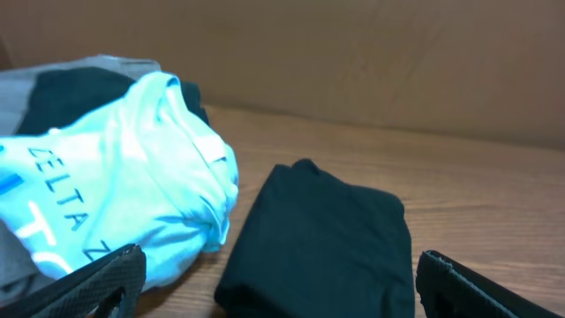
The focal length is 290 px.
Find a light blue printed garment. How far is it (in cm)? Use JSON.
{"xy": [122, 179], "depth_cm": 22.2}
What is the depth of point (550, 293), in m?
0.360
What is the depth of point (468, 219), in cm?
45.4
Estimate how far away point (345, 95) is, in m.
0.624
